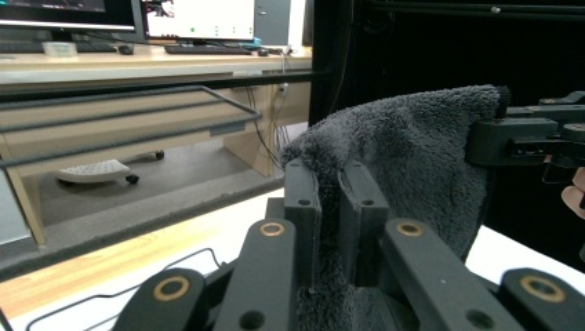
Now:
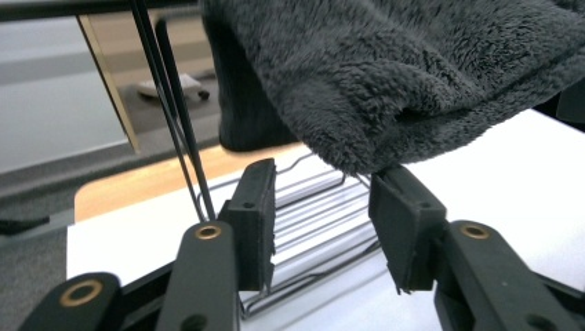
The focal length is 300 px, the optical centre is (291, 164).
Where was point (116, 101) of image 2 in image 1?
[20, 194]
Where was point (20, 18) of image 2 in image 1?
out of view
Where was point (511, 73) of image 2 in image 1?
moved
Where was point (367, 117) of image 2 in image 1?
moved
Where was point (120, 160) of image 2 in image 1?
[17, 260]
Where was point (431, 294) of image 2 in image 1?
out of view
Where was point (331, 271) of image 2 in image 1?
out of view
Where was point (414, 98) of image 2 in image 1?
moved
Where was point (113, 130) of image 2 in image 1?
[11, 226]
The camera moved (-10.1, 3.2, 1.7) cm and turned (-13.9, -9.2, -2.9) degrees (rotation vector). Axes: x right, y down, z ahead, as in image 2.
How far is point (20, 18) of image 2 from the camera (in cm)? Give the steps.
In image 1: out of view, so can't triangulate
Estimated depth ~ 72.4 cm
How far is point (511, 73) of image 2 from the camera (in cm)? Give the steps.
In image 1: it moved, so can't triangulate
Estimated depth ~ 11.4 cm
